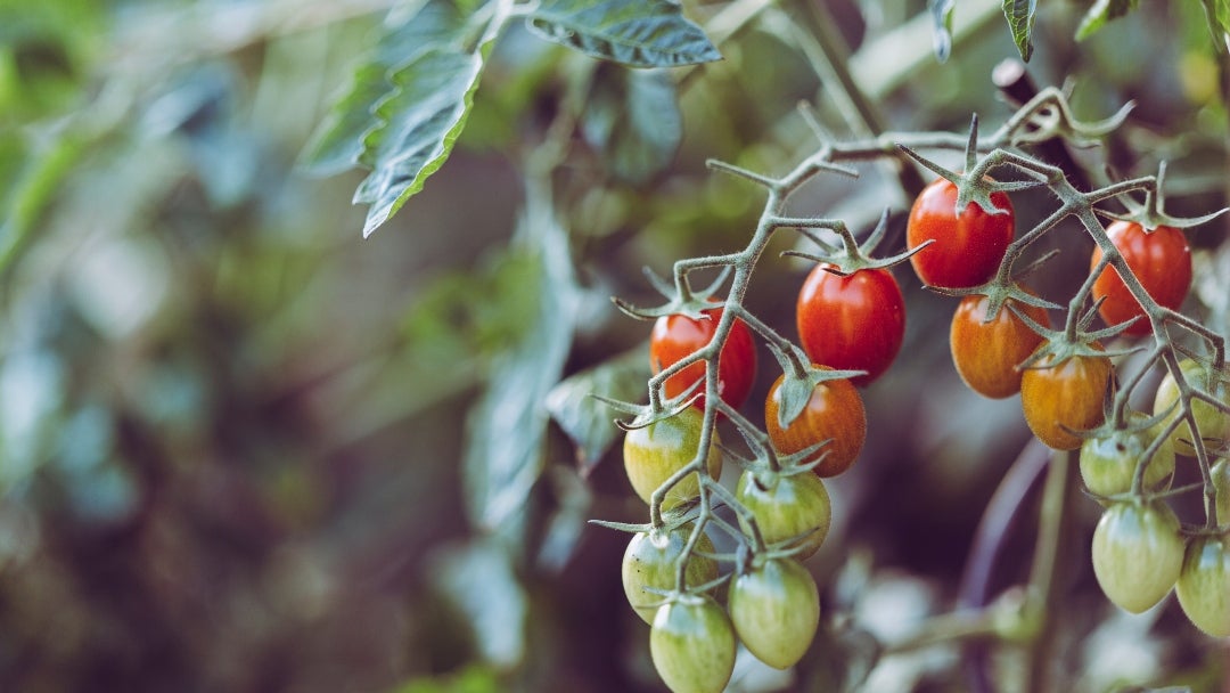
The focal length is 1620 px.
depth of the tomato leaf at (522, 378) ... 576 mm.
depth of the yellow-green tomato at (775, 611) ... 389 mm.
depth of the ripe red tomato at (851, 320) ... 421 mm.
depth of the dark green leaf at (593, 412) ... 485 mm.
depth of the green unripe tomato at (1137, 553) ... 385 mm.
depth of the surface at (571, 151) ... 623 mm.
